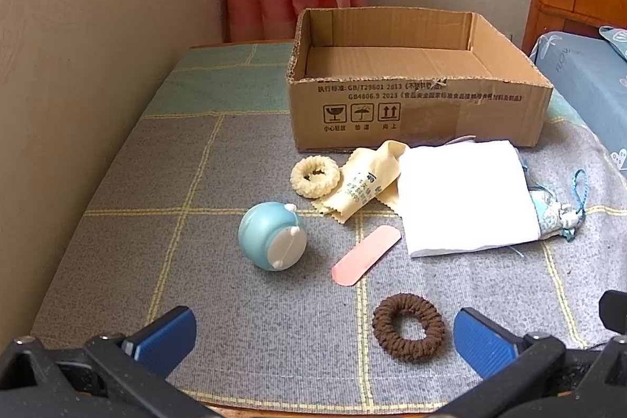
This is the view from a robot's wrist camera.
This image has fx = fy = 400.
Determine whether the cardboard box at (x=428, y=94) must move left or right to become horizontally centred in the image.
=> left
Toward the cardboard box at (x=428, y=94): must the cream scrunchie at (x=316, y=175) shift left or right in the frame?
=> right
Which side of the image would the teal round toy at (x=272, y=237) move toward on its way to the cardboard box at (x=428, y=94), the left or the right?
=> right
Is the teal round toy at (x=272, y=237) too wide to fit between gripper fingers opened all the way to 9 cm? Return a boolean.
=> false
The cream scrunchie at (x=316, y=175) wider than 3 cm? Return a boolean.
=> true
